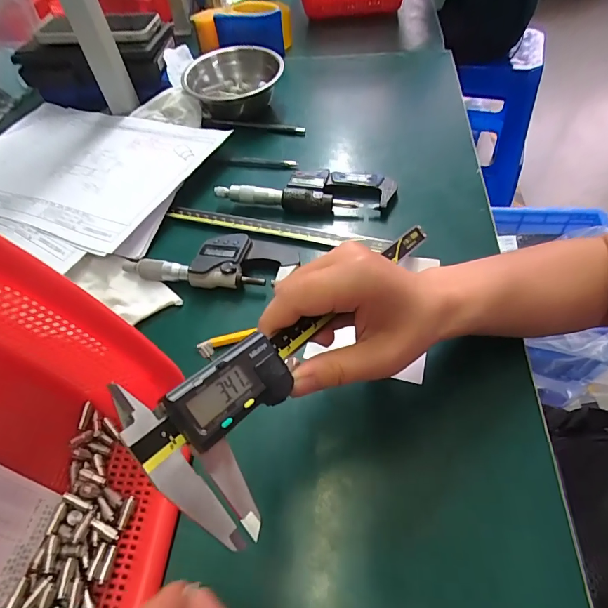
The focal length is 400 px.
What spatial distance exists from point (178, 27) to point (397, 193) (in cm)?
54.6

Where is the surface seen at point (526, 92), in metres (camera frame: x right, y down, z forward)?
(0.614, -0.583, 1.107)

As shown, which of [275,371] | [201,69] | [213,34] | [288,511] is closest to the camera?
[275,371]

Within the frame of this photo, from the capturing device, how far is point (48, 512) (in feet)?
0.799

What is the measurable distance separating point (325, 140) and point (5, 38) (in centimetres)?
45.3

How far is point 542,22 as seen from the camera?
1.593 meters

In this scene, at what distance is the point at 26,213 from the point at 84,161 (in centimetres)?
9.7

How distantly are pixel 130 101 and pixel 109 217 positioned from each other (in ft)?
0.723

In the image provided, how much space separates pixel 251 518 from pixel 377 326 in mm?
110

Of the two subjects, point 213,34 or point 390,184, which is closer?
point 390,184

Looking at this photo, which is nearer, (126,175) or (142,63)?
(126,175)

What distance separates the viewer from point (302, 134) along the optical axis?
48.7 cm

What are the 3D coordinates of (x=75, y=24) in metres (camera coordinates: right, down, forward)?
(-0.250, -0.306, 0.440)

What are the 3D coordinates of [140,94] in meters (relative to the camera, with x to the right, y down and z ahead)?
(-0.218, -0.278, 0.534)

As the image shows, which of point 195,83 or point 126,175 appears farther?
point 195,83

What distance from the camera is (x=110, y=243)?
0.376 meters

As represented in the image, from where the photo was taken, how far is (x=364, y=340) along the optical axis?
0.714 feet

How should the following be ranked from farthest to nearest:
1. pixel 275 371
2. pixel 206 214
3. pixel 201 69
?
pixel 201 69, pixel 206 214, pixel 275 371

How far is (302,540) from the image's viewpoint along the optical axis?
0.332 meters

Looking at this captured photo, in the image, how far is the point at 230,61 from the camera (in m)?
0.527

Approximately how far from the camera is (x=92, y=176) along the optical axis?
0.444 meters

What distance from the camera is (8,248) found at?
0.182 m

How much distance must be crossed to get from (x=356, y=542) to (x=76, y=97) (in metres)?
0.621
